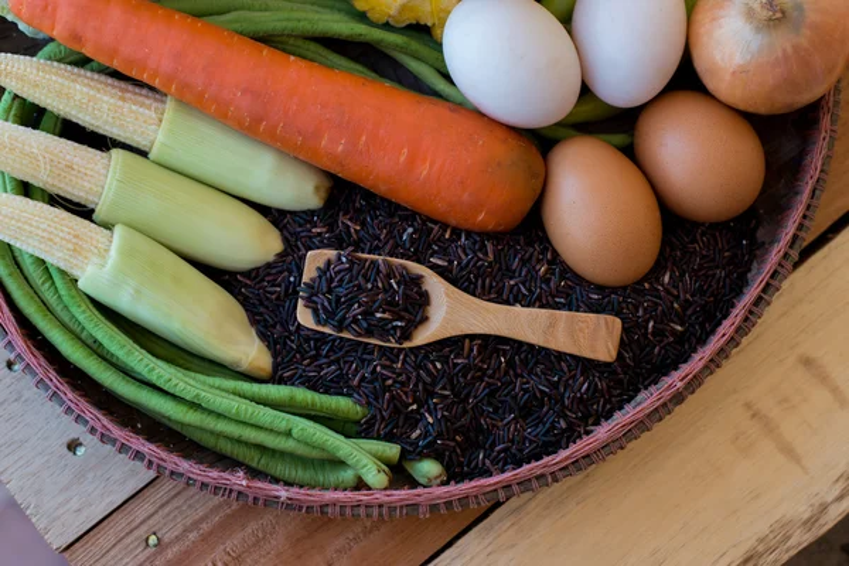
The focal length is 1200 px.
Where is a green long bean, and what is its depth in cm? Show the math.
Pixel: (218, 396)
Opposite edges: (54, 278), (388, 481)
Size in pixels = sqrt((388 - 54)^2 + (481 - 278)^2) = 391 px
Physical size: about 14.4 cm
Depth = focal length * physical size / size in pixels = 1200 * 14.4 / 391 = 44.2 cm
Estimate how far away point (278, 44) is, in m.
0.477
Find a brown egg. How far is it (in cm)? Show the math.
Pixel: (600, 212)
Opposite edges: (568, 140), (633, 282)
Size in pixels = sqrt((633 - 568)^2 + (282 - 140)^2) = 156 px
Physical size: about 5.8 cm
Depth = focal length * physical size / size in pixels = 1200 * 5.8 / 156 = 44.6 cm
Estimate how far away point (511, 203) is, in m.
0.463
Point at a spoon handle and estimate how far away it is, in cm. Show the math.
Pixel: (549, 328)
Opposite edges: (466, 314), (619, 340)
Size in pixels = sqrt((619 - 466)^2 + (340 - 314)^2) = 155 px
Physical size: about 5.8 cm
Depth = focal length * physical size / size in pixels = 1200 * 5.8 / 155 = 44.9 cm
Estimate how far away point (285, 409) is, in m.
0.452
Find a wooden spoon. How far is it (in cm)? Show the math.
Pixel: (487, 317)
Opposite edges: (303, 280), (617, 340)
Size in pixels = sqrt((617 - 303)^2 + (340 - 280)^2) = 320 px
Physical size: about 12.1 cm
Depth = focal length * physical size / size in pixels = 1200 * 12.1 / 320 = 45.4 cm
